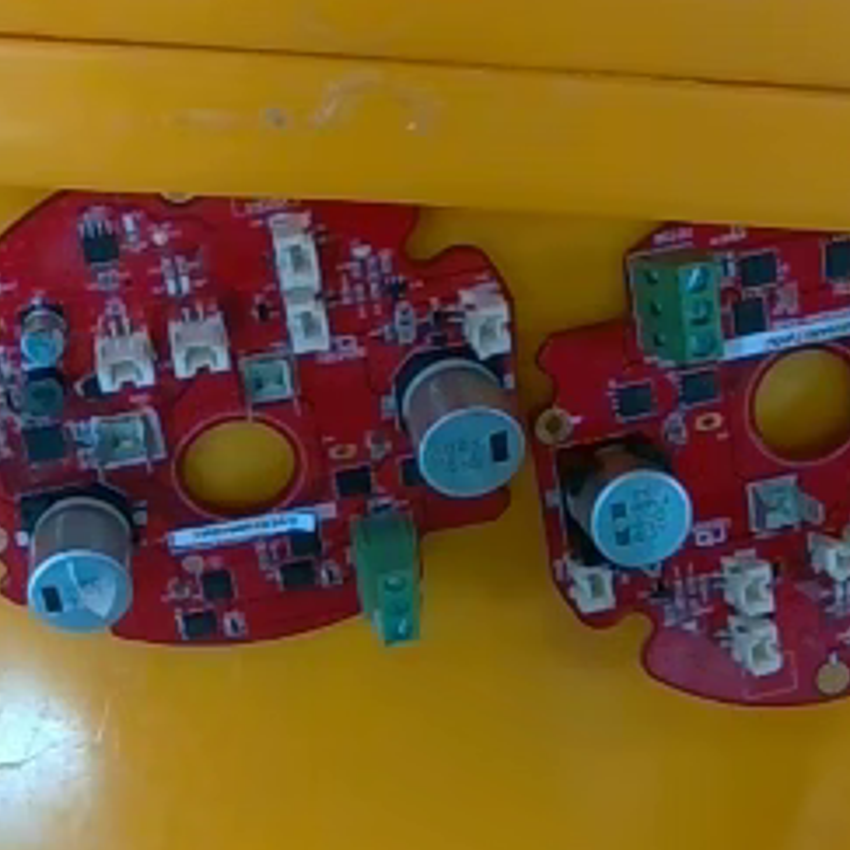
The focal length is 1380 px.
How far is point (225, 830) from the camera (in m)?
0.26
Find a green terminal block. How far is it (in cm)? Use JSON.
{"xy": [386, 557], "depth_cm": 22.2}
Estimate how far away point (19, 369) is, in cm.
20.8
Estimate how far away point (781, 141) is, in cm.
14.6
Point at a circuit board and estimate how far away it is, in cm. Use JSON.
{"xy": [106, 348], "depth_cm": 20.2}
